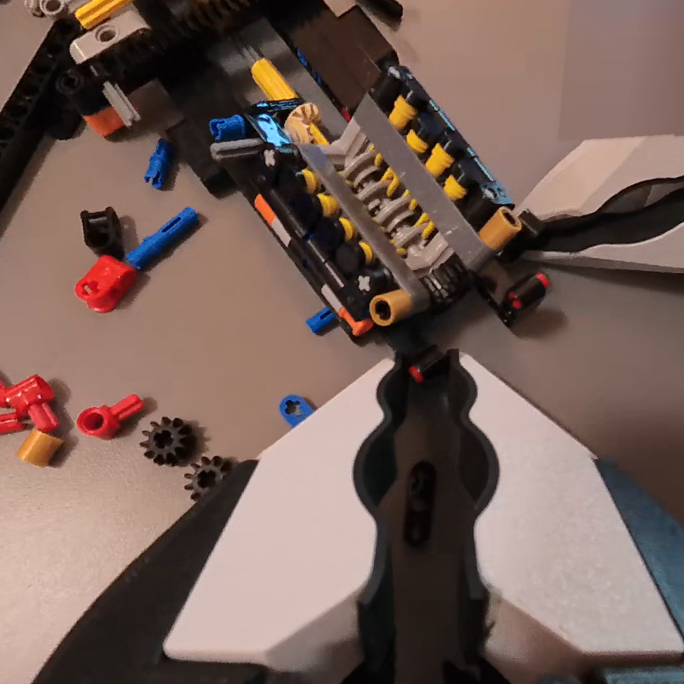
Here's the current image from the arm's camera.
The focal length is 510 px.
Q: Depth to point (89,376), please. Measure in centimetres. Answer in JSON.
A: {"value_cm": 15.6}
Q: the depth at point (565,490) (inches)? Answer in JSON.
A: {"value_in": 3.1}
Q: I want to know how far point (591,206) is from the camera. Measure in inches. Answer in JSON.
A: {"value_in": 5.5}
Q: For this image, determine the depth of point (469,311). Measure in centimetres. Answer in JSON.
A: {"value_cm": 16.0}
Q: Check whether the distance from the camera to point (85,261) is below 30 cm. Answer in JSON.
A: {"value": true}
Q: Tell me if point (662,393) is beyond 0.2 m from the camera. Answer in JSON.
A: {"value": false}
